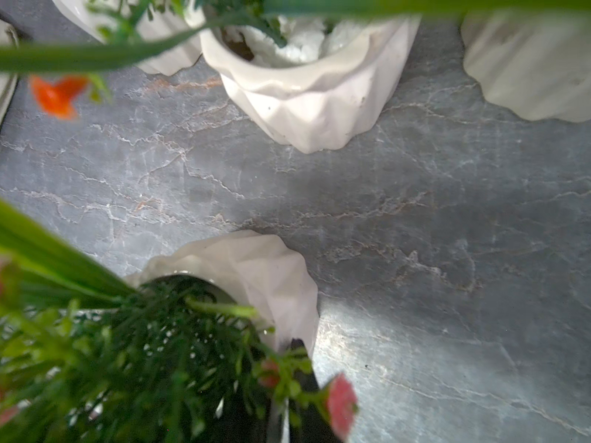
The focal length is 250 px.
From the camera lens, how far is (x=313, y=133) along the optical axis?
0.119 meters

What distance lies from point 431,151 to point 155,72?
7.69 inches

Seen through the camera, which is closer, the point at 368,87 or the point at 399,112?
the point at 368,87

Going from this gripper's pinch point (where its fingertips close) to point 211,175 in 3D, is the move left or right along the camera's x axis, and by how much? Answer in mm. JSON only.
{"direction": "left", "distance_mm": 52}

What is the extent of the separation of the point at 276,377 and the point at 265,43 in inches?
4.49

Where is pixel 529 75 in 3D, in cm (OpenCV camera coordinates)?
(9.9, -5.8, 11.3)

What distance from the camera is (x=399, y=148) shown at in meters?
0.149

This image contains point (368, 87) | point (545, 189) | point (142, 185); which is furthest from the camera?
point (142, 185)

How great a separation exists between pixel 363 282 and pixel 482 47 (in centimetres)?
12.6

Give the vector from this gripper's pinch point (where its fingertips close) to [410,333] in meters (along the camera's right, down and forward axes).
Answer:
(0.073, 0.012, 0.055)

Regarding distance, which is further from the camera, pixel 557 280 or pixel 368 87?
pixel 557 280

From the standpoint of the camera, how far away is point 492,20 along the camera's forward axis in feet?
0.379

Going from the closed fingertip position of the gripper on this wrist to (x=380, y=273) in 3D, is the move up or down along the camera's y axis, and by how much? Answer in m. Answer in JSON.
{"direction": "up", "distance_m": 0.020}

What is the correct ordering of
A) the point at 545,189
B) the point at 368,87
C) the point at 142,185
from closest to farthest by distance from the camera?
the point at 368,87
the point at 545,189
the point at 142,185

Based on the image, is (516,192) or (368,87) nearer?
(368,87)

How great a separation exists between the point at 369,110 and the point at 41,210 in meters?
0.279

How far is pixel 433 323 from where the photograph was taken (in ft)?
0.488

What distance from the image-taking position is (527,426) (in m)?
0.142

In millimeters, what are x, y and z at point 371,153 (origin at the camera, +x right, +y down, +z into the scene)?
(45, -38, 152)

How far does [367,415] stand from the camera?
15.6 centimetres

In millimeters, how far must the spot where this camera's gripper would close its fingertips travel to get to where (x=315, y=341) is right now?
69

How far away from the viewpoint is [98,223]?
191 millimetres

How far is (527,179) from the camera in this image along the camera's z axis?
0.457 feet

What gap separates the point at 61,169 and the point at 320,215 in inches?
8.89

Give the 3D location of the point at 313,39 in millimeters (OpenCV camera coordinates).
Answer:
(7, -66, 96)

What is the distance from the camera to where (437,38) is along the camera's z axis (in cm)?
14.4

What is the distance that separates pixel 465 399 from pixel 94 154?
0.982 feet
